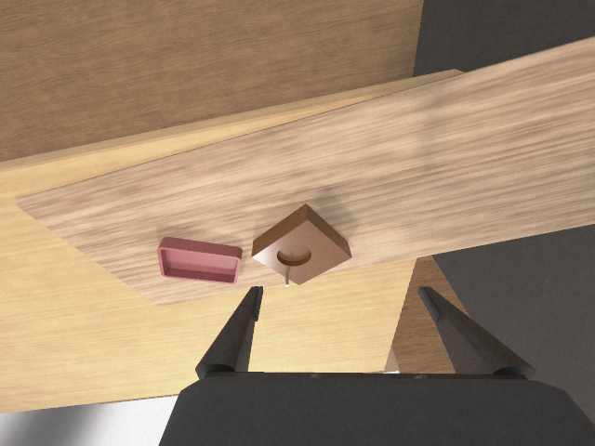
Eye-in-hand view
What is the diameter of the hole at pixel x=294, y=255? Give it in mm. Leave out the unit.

42

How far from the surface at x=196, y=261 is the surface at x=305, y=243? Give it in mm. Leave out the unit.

155

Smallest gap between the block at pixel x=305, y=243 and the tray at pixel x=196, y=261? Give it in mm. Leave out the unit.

23

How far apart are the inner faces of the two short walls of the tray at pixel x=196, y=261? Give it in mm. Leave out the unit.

90

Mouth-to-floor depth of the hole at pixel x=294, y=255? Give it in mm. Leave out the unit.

8

